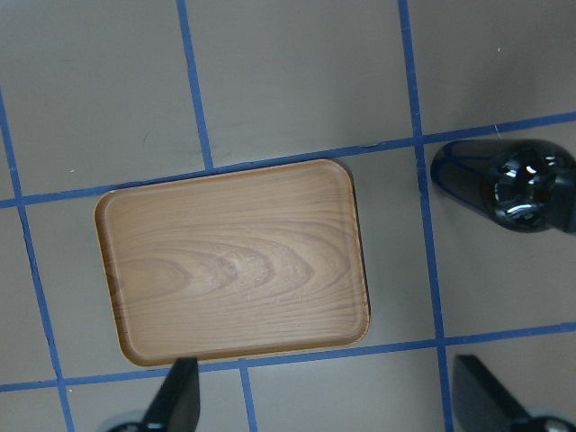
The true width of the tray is 31.2 centimetres.
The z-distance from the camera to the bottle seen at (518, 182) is 30.3 centimetres.
